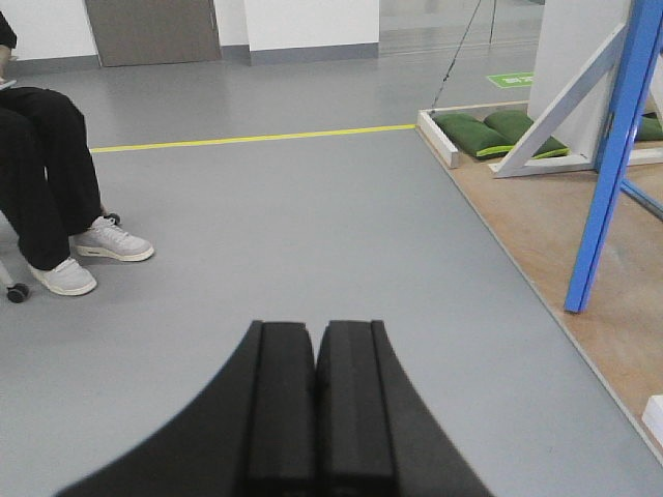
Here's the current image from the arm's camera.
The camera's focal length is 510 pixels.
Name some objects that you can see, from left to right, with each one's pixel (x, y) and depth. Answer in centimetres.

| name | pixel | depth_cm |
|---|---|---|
| white sneaker | [68, 279] | 157.5 |
| white sneaker | [103, 238] | 171.8 |
| gray door | [126, 32] | 389.4 |
| green cushion | [470, 135] | 227.7 |
| green cushion | [512, 124] | 235.1 |
| white wooden frame | [518, 162] | 205.1 |
| blue metal post | [643, 41] | 100.9 |
| white box | [653, 414] | 104.6 |

